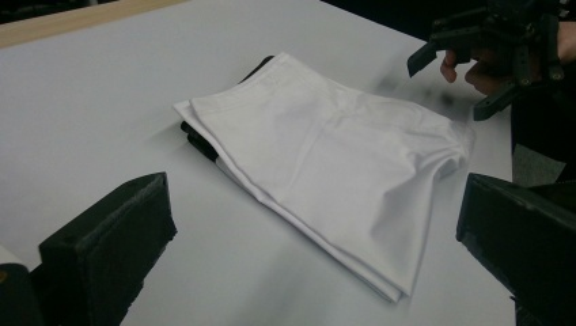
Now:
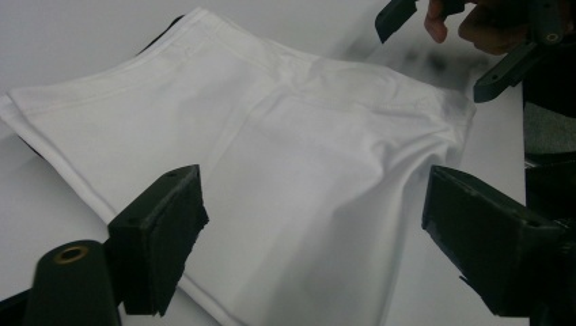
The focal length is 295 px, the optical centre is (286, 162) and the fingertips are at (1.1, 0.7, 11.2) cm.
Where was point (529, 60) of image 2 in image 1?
[510, 94]
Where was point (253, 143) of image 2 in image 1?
[327, 146]
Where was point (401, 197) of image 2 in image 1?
[431, 187]
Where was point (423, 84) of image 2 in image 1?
[440, 116]
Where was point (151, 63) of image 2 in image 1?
[254, 87]
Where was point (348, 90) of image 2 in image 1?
[386, 116]
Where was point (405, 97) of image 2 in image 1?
[428, 123]
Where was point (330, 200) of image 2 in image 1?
[381, 186]
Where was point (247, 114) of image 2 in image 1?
[322, 128]
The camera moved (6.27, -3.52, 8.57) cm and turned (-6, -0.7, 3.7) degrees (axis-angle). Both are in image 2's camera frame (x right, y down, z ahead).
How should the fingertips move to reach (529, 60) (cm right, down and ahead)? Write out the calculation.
In image 1: (510, 94)
Lens distortion: small, but the parallax is too slight for a reliable depth
Estimated depth ≈ 18.5 cm
Right of the camera ≈ 15.4 cm
Down from the camera ≈ -6.5 cm
From the fingertips = (right, down, depth) − fingertips = (15.4, -6.5, 18.5) − (1.1, 0.7, 11.2) = (14.3, -7.2, 7.3) cm
Between the fingers? no
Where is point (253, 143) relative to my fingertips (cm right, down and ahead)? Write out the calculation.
In image 1: (327, 146)
Lens distortion: small
Corrected for the turn = (327, 146) rotated by (6, 0.7, -3.7) degrees = (329, 112)
Parallax in x = 329 − 253 = 76 px
Pixels from centre = 329 − 286 = 43 px
Depth = (focal length × move right − pixels from centre × move ahead) / parallax = (295 × 6.27 − 43 × 8.57) / 76 = (1849.65 − 368.51) / 76 = 1481.14 / 76 = 19.5 cm
Right of the camera = (x − centre x) × depth / focal length = (253 − 286) × 19.5 / 295 = -2.2 cm
Down from the camera = (y − centre y) × depth / focal length = (143 − 162) × 19.5 / 295 = -1.3 cm
From the fingertips = (right, down, depth) − fingertips = (-2.2, -1.3, 19.5) − (1.1, 0.7, 11.2) = (-3.3, -2.0, 8.3) cm
Between the fingers? no
